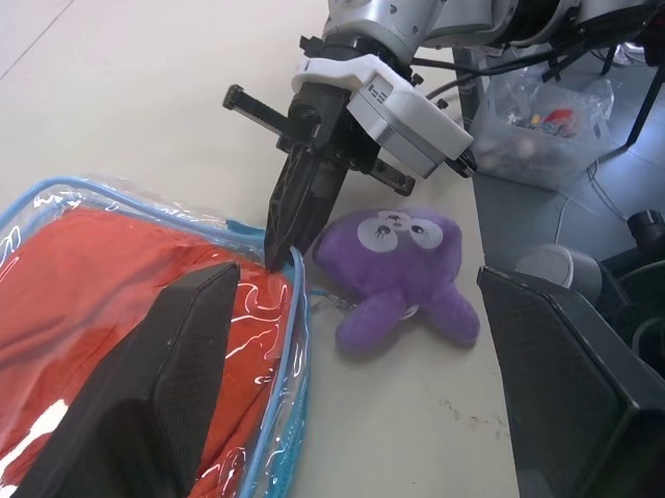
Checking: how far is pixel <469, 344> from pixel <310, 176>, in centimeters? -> ~15 cm
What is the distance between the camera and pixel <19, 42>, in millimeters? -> About 429 mm from the camera.
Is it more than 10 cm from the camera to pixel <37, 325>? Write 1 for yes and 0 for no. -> 1
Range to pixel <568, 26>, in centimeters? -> Pixel <568, 26> sits about 28 cm away.
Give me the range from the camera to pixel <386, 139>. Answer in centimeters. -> It's about 19 cm away.
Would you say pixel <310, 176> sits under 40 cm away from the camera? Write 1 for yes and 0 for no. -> 1
